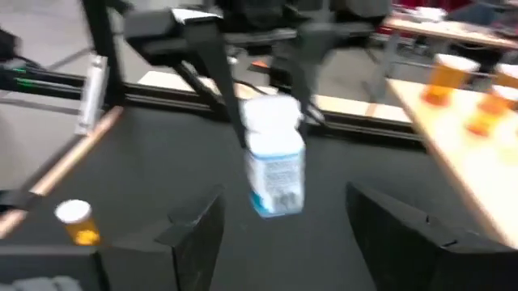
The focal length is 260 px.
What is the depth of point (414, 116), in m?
0.36
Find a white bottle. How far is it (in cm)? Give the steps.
Location: (270, 112)
Edge pixels: (270, 96), (279, 215)
Size in the image = √((279 - 270)² + (215 - 96)²) = 119 px
Physical size ≈ 8.7 cm
Distance = focal length × physical size / size in the image = 260 × 8.7 / 119 = 19.0 cm
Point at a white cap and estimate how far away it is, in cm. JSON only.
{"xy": [73, 211], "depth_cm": 28.2}
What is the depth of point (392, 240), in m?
0.07
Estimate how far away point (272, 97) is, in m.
0.19
